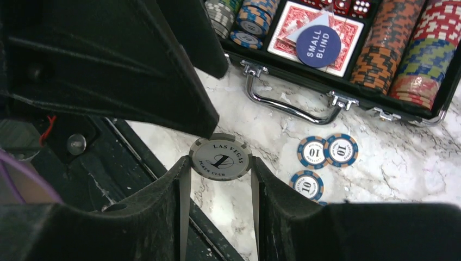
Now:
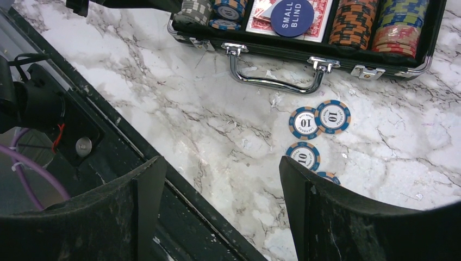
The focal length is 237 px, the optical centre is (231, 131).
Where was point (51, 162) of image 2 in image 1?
[37, 155]
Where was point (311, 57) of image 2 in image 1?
[332, 92]
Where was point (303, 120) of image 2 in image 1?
[312, 149]
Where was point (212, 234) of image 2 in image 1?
[208, 249]
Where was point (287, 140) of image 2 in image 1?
[293, 166]
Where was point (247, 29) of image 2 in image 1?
[269, 49]
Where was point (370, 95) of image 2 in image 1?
[379, 134]
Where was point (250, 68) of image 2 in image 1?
[265, 87]
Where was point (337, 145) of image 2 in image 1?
[341, 178]
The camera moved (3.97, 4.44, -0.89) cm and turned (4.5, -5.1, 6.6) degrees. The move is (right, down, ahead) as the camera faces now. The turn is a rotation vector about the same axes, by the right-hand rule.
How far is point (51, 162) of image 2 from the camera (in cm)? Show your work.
In image 1: (37, 155)
Lens distortion: small
With the camera's turn undone = (37, 155) rotated by (-4.5, 5.1, -6.6) degrees = (72, 192)
Disparity in y = 192 - 162 = 30 px
Pixels from centre = 192 - 131 = 61 px
Depth = (focal length · move down - pixels from centre · move ahead) / disparity = (237 · 4.44 - 61 · (-0.89)) / 30 = (1052.28 - (-54.29)) / 30 = 1106.57 / 30 = 36.9 cm
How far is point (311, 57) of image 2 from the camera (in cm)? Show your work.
In image 1: (332, 92)
Lens distortion: small
With the camera's turn undone = (332, 92) rotated by (-4.5, 5.1, -6.6) degrees = (352, 97)
Disparity in x = 352 - 311 = 41 px
Pixels from centre = 352 - 231 = 121 px
Depth = (focal length · move right - pixels from centre · move ahead) / disparity = (237 · 3.97 - 121 · (-0.89)) / 41 = (940.89 - (-107.69)) / 41 = 1048.58 / 41 = 25.6 cm
